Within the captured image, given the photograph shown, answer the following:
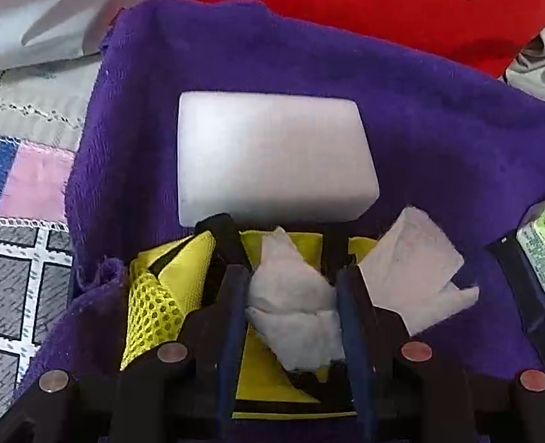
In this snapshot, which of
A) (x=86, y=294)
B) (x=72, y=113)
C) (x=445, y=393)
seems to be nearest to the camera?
(x=445, y=393)

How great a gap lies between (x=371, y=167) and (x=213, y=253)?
0.074m

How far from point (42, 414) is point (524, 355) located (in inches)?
9.10

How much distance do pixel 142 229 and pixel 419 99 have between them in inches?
6.72

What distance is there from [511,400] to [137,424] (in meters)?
0.071

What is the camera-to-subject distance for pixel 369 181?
15.6 centimetres

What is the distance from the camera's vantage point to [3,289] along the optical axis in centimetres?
13.4

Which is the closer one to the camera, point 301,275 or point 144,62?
point 301,275

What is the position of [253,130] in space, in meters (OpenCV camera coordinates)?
(-0.008, -0.035, 0.151)

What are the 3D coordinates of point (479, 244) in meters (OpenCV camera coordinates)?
(0.117, 0.015, 0.204)

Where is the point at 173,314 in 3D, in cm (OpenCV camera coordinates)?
(-3.2, 3.0, 12.2)

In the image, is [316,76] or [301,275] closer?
[301,275]

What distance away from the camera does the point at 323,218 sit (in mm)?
160

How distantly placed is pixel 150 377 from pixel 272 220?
0.091m

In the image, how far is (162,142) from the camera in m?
0.165

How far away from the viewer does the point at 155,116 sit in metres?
0.160

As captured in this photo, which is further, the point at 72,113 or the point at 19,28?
the point at 72,113

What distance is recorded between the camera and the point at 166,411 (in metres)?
0.066

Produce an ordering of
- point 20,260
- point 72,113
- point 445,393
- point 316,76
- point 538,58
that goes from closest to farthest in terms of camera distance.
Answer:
point 445,393 → point 20,260 → point 72,113 → point 316,76 → point 538,58

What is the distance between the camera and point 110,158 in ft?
0.438

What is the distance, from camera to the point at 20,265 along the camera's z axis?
139 millimetres

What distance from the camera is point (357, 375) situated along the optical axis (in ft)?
0.266
